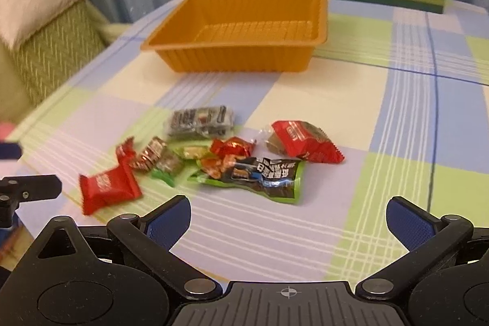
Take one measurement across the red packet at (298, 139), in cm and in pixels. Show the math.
Physical size ≈ 7.0 cm
Opposite edges: (273, 133), (339, 150)
Size in pixels = √((339 - 273)² + (150 - 133)²) = 68 px
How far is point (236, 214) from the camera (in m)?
0.271
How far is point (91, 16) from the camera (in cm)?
113.0
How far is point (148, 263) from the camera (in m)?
0.063
